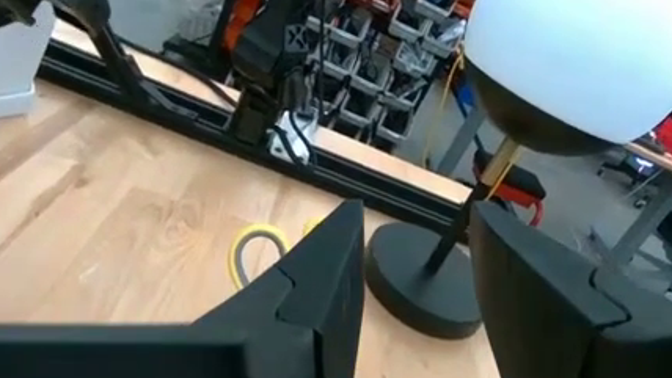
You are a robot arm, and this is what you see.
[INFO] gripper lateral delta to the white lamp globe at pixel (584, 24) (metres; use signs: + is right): 0.162
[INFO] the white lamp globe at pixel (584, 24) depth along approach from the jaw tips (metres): 0.307
